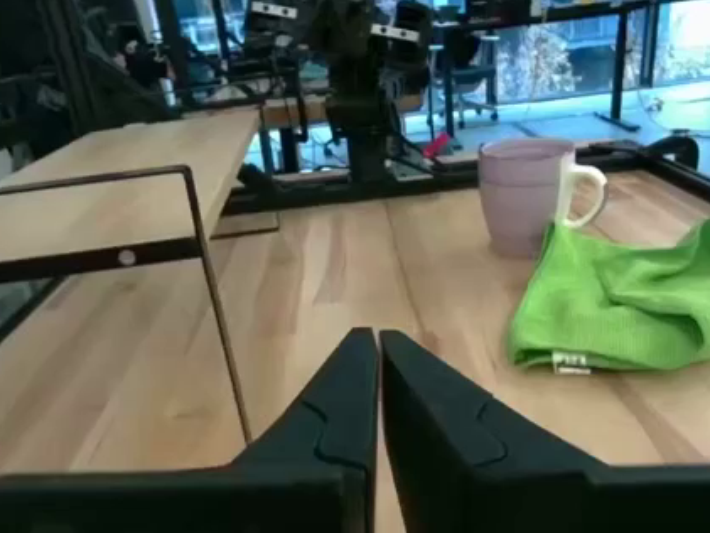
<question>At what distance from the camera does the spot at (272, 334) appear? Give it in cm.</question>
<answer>45.6 cm.</answer>
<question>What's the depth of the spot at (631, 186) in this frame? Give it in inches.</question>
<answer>27.3 in.</answer>
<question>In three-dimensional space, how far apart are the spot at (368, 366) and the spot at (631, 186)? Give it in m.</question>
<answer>0.706 m.</answer>
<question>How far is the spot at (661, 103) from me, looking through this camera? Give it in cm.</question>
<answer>461.8 cm.</answer>
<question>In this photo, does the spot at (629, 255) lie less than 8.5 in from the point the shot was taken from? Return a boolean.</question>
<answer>False</answer>
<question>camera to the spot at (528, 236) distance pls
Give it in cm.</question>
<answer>52.4 cm.</answer>
